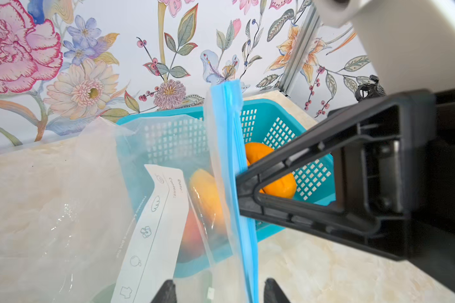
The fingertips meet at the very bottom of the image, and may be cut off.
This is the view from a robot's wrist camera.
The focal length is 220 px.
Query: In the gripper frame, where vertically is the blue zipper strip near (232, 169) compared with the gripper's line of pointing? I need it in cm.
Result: 4.1 cm up.
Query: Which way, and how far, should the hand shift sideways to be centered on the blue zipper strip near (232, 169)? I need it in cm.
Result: 0.6 cm to the right.
